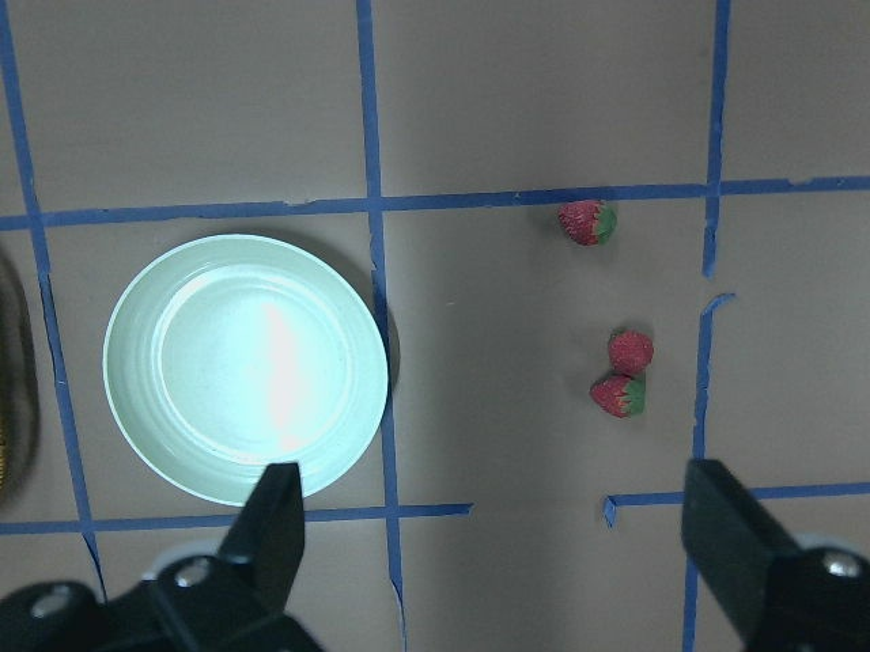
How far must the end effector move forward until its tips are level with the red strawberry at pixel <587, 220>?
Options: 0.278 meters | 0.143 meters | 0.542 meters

0.278 meters

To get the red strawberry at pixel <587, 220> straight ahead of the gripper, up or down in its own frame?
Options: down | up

up

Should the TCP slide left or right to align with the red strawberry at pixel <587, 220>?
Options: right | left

right

